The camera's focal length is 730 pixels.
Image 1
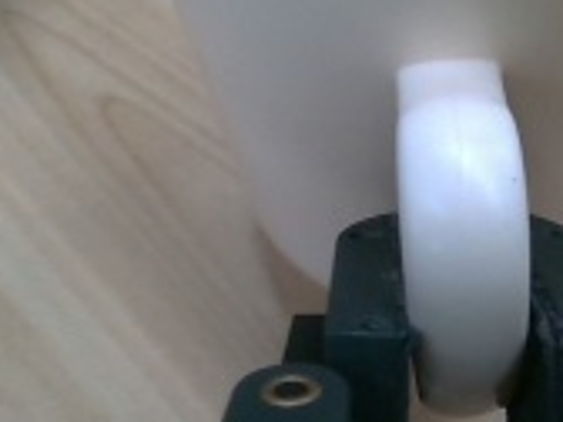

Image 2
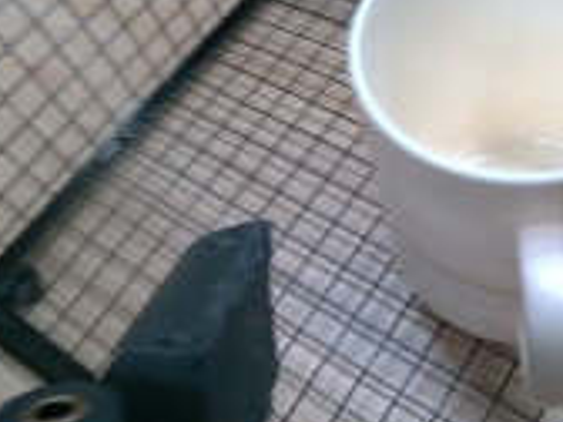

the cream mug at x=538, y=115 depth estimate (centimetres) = 22.1
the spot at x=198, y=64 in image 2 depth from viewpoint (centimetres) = 31.9
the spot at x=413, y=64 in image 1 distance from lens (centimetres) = 7.8
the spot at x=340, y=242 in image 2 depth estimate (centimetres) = 25.4
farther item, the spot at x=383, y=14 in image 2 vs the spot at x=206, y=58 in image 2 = spot at x=206, y=58 in image 2
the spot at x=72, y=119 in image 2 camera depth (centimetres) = 29.6
